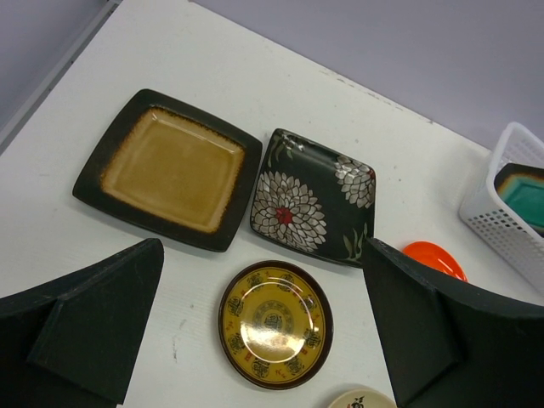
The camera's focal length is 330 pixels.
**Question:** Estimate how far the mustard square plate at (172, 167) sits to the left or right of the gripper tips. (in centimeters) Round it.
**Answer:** left: 13

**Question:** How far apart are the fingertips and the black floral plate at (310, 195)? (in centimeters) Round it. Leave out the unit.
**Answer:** 36

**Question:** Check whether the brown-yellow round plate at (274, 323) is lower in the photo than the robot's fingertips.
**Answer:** yes

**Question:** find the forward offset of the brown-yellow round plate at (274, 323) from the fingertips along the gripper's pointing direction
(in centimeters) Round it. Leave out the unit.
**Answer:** 7

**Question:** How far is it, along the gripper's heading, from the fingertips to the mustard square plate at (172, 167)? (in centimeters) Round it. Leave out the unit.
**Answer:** 24

